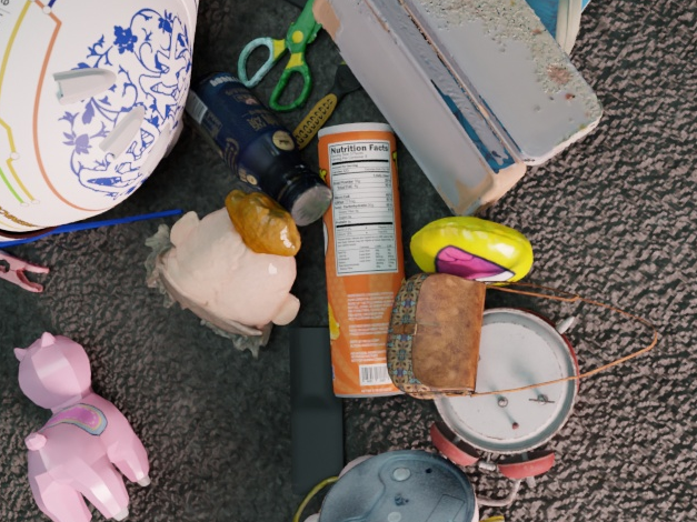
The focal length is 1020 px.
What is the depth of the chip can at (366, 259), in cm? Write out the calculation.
Opposite edges: (354, 123), (369, 397)
Physical size across the line of sight ≈ 21.9 cm
Size in pixels = sqrt((369 - 354)^2 + (397 - 123)^2) = 274 px
Distance = focal length * physical size / size in pixels = 1020 * 21.9 / 274 = 81.5 cm
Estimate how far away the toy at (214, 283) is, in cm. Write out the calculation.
Opposite edges: (256, 191), (256, 357)
Physical size across the line of sight ≈ 13.1 cm
Size in pixels = 357 - 191 = 166 px
Distance = focal length * physical size / size in pixels = 1020 * 13.1 / 166 = 80.5 cm
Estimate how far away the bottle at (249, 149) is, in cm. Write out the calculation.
Opposite edges: (203, 78), (316, 221)
Physical size across the line of sight ≈ 14.5 cm
Size in pixels = sqrt((316 - 203)^2 + (221 - 78)^2) = 182 px
Distance = focal length * physical size / size in pixels = 1020 * 14.5 / 182 = 81.3 cm
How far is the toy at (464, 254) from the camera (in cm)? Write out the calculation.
Opposite edges: (411, 238), (533, 259)
Physical size across the line of sight ≈ 9.5 cm
Size in pixels = sqrt((533 - 411)^2 + (259 - 238)^2) = 124 px
Distance = focal length * physical size / size in pixels = 1020 * 9.5 / 124 = 78.1 cm
